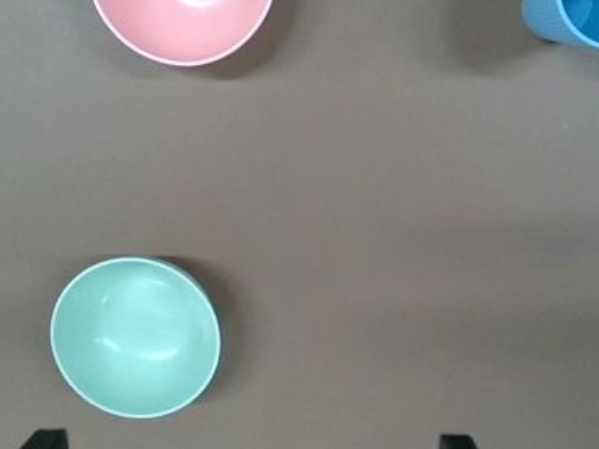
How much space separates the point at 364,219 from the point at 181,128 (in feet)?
0.556

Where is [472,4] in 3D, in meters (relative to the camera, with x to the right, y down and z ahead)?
(0.137, -0.174, 0.495)

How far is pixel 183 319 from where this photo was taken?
0.550m

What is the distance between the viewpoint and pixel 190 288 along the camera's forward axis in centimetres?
53.9

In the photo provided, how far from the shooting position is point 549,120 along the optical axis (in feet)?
1.679

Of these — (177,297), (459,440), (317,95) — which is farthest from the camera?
(177,297)

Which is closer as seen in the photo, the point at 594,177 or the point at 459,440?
the point at 459,440

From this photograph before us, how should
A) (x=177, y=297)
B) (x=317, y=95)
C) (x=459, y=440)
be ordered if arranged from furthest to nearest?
(x=177, y=297) > (x=317, y=95) > (x=459, y=440)

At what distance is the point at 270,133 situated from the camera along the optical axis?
0.519m

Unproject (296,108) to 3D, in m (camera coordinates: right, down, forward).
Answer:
(-0.003, -0.094, 0.514)

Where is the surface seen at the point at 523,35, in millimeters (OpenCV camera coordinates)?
(178, -151, 499)

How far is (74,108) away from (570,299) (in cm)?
44.9

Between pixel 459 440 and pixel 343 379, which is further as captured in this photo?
pixel 343 379

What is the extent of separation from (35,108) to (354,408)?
37.7 cm

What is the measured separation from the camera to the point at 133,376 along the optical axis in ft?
1.778

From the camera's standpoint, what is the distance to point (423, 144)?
0.518 metres

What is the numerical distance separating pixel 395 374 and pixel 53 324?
29.2 cm

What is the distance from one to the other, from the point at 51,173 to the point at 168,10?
169 mm

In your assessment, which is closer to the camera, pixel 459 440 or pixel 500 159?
pixel 459 440

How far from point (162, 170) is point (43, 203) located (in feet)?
0.352

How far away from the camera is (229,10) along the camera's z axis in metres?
0.484

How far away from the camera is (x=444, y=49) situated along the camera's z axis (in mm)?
502

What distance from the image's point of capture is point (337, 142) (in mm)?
519
